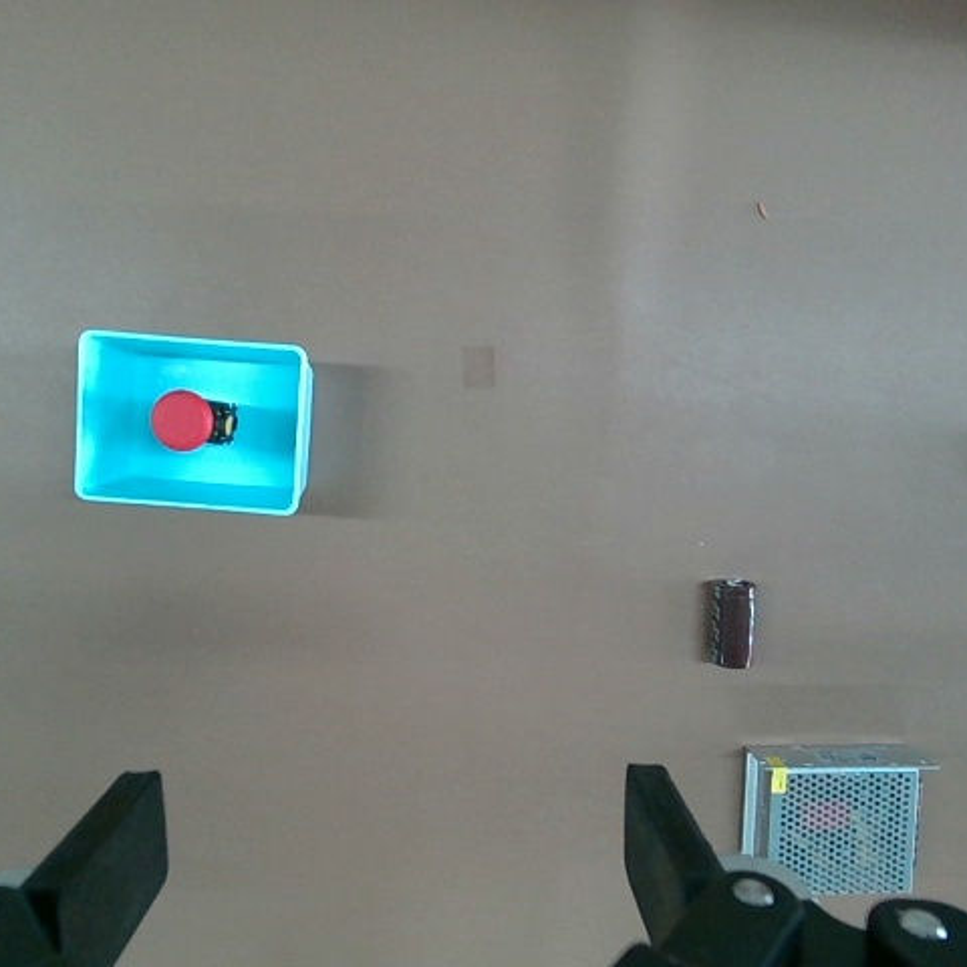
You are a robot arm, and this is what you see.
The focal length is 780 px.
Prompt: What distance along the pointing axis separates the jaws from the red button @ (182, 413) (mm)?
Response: Around 336 millimeters to go.

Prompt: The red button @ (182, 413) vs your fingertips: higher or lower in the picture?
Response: The red button @ (182, 413) is higher in the picture.

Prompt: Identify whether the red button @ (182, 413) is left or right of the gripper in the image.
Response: Confirmed: left.

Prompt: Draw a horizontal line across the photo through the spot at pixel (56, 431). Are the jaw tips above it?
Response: No.

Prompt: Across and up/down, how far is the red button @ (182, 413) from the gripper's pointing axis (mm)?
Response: Shift 159 millimeters left and 82 millimeters up.

